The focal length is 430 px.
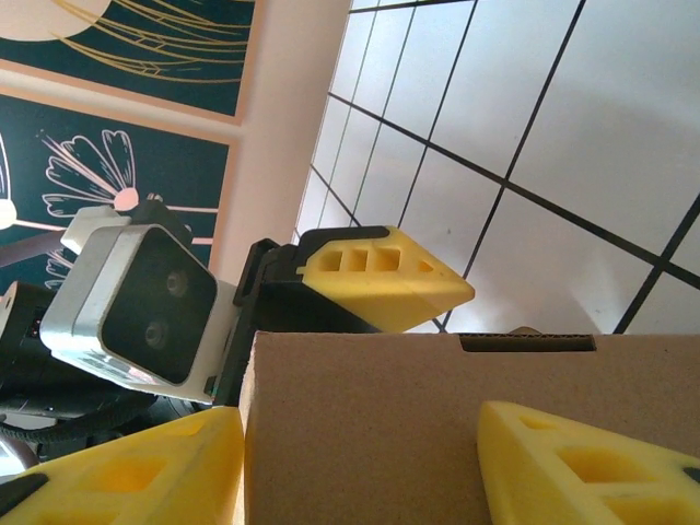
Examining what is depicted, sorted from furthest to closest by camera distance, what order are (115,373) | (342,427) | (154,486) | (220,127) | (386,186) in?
(220,127) > (386,186) > (115,373) > (342,427) > (154,486)

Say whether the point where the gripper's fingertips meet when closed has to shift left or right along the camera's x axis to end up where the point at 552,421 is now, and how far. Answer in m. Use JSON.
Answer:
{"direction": "right", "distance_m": 0.035}

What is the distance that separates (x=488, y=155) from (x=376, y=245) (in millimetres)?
133

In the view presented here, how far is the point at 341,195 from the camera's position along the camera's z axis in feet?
1.610

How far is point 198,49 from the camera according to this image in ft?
1.915

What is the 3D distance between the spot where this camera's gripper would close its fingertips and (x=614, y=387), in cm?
5.8

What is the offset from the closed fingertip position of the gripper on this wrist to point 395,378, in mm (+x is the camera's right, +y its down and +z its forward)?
(8, -10, 0)

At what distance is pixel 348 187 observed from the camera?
47.5 centimetres

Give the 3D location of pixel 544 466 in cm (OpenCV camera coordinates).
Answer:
(2.9, 3.0, 6.4)

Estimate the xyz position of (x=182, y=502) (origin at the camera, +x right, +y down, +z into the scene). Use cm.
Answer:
(-2.5, 3.5, 6.4)

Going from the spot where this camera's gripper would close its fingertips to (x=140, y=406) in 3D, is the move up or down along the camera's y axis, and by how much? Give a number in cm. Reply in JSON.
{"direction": "down", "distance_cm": 3.3}

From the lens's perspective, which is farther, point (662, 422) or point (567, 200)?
point (567, 200)

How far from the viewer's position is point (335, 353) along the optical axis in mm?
95

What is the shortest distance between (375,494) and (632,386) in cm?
6.4

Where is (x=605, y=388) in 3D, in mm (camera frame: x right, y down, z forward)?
(58, 28, 97)

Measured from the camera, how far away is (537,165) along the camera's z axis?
22.2cm

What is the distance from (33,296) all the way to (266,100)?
514 mm

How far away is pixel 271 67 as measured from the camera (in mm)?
613

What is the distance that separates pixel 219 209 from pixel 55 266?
245 mm

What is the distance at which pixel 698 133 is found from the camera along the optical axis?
6.03 inches

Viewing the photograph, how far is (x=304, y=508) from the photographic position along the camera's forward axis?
77 mm

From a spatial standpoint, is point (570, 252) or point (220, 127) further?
point (220, 127)

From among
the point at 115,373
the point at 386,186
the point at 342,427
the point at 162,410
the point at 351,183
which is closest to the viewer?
the point at 342,427

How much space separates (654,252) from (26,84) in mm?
699

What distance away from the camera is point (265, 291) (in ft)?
0.587

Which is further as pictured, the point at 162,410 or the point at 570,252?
the point at 162,410

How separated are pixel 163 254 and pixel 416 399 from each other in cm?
10.0
